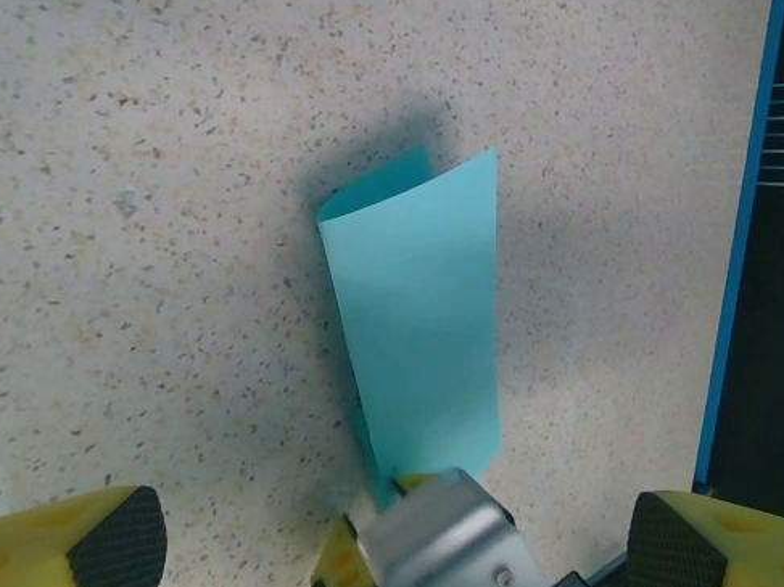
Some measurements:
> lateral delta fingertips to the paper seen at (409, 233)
0.005 metres right
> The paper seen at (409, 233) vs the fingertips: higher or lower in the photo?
higher
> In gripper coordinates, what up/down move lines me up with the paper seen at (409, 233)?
0.028 metres down
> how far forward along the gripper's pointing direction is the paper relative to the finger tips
0.182 metres
